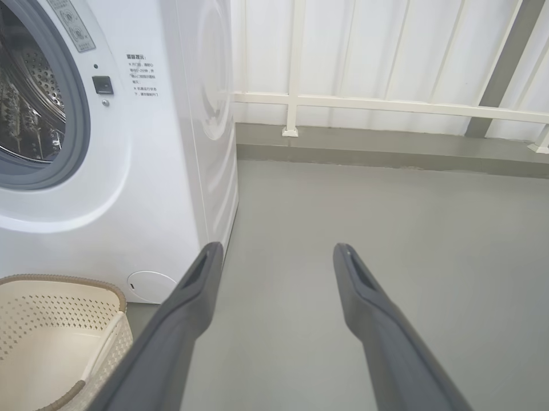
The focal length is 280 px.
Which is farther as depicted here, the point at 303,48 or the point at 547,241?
the point at 303,48

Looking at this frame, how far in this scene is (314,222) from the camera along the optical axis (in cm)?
88.3

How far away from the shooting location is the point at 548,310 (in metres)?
0.634

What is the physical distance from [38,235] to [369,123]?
1327 mm

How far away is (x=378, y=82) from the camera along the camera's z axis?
1.229 meters

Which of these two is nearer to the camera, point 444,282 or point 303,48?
point 444,282

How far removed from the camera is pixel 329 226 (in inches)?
34.07

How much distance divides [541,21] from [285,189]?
1201mm

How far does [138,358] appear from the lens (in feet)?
0.184

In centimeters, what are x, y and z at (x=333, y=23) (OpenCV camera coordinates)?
(22.2, -69.9, 113.5)

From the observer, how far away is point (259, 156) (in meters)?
1.219

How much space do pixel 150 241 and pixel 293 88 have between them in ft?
3.108

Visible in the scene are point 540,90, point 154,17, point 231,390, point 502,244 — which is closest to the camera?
point 154,17

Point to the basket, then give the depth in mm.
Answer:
(18, 337), 515 mm

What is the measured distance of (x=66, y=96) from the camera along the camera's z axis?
36.5 cm

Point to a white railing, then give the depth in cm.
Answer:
[418,108], 119.7 cm

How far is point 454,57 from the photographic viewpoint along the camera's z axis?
3.848 feet

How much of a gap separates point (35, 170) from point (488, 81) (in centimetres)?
157.0

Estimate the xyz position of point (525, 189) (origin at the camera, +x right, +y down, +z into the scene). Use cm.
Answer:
(96.3, -6.1, 108.3)
